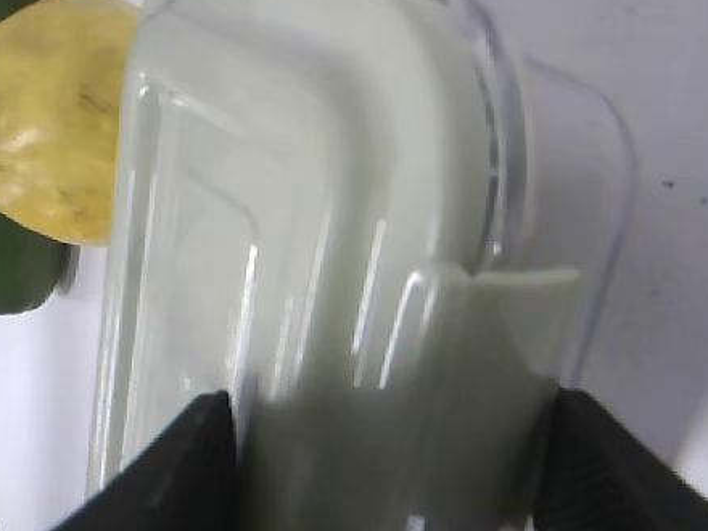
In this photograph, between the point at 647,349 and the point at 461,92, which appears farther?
the point at 647,349

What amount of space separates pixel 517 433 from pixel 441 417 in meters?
0.013

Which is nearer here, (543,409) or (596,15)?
(543,409)

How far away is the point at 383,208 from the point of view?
0.094 m

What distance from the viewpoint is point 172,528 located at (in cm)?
8.6

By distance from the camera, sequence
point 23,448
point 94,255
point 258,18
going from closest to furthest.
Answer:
point 258,18
point 94,255
point 23,448

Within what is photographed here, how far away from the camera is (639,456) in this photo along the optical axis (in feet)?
0.307

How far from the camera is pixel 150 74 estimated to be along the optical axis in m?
0.131

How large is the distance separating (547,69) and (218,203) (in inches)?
2.71

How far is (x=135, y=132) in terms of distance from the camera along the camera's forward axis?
0.137 metres

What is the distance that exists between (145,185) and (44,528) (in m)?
0.314

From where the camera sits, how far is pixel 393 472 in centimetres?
9.7

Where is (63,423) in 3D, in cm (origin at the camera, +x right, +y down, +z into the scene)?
(-13.0, 7.1, 36.3)

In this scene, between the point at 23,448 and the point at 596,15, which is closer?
the point at 596,15

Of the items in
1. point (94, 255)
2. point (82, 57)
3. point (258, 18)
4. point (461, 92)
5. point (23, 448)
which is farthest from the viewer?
point (23, 448)

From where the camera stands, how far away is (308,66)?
10.2 centimetres

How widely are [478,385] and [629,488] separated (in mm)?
20

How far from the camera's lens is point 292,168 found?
103 millimetres

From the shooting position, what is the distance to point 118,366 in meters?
0.151

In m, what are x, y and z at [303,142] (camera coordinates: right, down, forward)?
(-0.006, -0.016, 0.100)

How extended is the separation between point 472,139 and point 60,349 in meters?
0.312

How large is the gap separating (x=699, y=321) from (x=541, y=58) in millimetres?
57

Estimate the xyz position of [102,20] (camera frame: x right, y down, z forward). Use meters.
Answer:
(-0.066, -0.065, 0.216)
